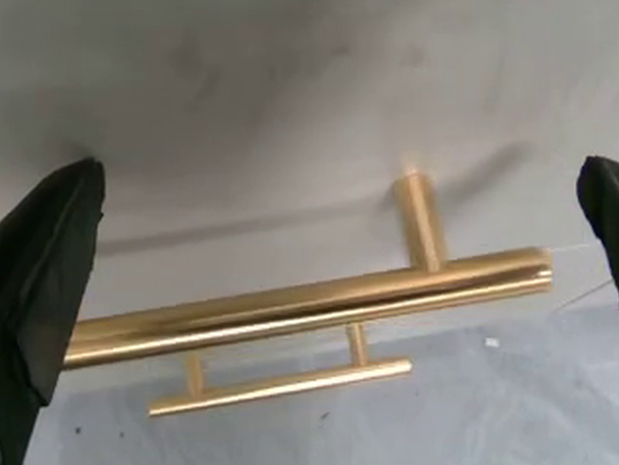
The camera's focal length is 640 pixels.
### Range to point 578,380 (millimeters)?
607 mm

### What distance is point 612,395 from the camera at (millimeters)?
602 mm

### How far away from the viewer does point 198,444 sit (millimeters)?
604 mm

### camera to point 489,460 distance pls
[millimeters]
588 mm

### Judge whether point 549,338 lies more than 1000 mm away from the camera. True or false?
false

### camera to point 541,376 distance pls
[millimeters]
608 mm

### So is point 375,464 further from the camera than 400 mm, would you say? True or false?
true

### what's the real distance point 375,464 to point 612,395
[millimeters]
225 mm

